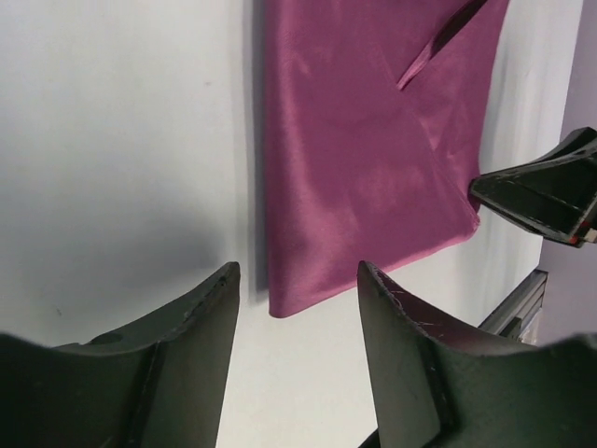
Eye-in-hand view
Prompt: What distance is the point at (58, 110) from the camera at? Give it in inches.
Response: Maybe 4.1 in.

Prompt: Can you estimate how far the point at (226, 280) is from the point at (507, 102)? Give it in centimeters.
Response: My estimate is 39.8 cm.

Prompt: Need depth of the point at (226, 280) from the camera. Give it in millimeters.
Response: Somewhere near 121 mm.

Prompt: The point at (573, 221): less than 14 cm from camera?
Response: no

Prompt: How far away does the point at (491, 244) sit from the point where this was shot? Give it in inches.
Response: 17.1 in or so.

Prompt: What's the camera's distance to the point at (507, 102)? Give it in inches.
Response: 15.4 in.

